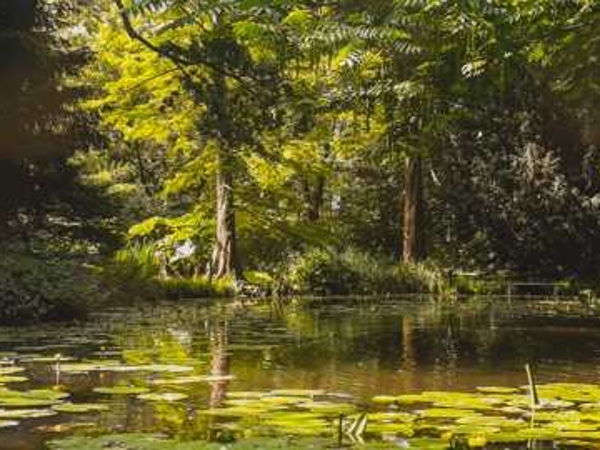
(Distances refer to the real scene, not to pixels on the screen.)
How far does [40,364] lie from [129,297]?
23.8 ft

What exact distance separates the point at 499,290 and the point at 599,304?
368 centimetres

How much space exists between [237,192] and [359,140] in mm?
3791

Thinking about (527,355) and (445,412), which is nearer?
(445,412)

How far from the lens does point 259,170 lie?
1895 cm

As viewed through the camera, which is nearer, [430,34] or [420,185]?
[430,34]

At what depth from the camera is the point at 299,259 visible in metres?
16.4

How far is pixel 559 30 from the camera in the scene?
6306mm

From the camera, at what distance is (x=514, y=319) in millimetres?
9166

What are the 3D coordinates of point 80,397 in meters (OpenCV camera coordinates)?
(-1.04, 0.81, 3.80)

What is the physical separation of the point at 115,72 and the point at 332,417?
64.3 ft

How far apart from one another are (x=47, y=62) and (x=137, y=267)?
12.0 ft

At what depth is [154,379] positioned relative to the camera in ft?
14.5

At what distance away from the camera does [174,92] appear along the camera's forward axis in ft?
52.3

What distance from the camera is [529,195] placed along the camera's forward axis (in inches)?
686

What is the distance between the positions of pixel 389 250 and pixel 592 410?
19.2 meters

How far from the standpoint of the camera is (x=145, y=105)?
1613cm

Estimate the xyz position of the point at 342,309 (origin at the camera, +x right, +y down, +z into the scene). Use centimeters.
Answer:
(65, 123, 1146)

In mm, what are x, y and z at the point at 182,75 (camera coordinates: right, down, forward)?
(-1716, -2201, 11124)

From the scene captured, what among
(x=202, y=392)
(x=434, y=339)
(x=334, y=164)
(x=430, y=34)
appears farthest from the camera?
(x=334, y=164)

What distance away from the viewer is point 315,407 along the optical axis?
11.2 ft

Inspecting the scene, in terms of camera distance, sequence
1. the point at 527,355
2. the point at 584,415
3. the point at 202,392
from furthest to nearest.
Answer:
the point at 527,355 > the point at 202,392 > the point at 584,415

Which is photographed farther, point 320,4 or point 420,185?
point 420,185
